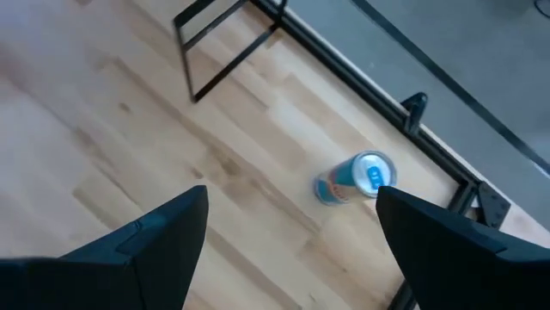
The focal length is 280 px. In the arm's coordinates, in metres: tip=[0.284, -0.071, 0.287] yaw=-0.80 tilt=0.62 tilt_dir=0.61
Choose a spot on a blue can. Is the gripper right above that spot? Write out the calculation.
Blue can: at (354, 182)
Spot straight below the gripper: (256, 218)
Error right in the image ≈ 0.098 m
Error up in the image ≈ 0.036 m
Image right, in the arm's axes = (cos(yaw), sin(yaw)) = (cos(-0.80), sin(-0.80)) = (0.697, -0.717)
Image up, in the arm's axes = (-sin(yaw), cos(yaw)) = (0.717, 0.697)
Move = error right * image right + error up * image up = 0.098 * (0.697, -0.717) + 0.036 * (0.717, 0.697) = (0.094, -0.045) m
Goal = tip + move = (0.284, -0.071) + (0.094, -0.045) = (0.378, -0.116) m
Distance to move = sqrt(0.094^2 + (-0.045)^2) = 0.104 m
Lined up (within 0.02 m)? 0.104 >= 0.02, so no
